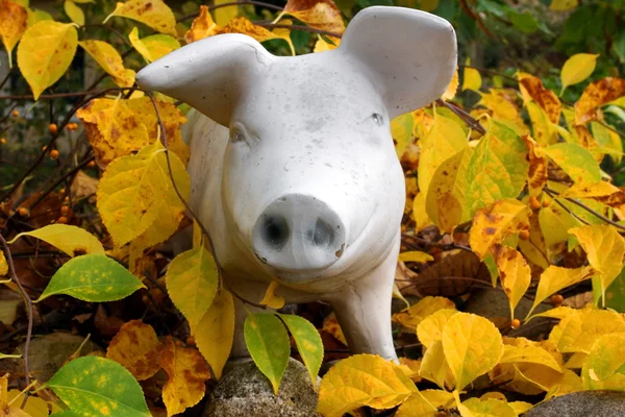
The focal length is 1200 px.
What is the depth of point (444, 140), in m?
1.078
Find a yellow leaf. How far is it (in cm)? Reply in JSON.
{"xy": [140, 192], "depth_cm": 93.5}
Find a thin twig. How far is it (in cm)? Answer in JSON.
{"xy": [185, 203], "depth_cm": 92.5}
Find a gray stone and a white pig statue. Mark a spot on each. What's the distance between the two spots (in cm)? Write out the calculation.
Gray stone: pixel (52, 353), depth ≈ 106.1 cm
White pig statue: pixel (308, 160), depth ≈ 83.1 cm
Difference across the image ≈ 28.0 cm
Depth difference = 106.1 − 83.1 = 23.0 cm
Total distance = √(difference across the image² + depth difference²) = √(28.0² + 23.0²) = 36.2 cm
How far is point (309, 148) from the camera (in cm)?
84.4
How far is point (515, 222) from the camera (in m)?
1.034
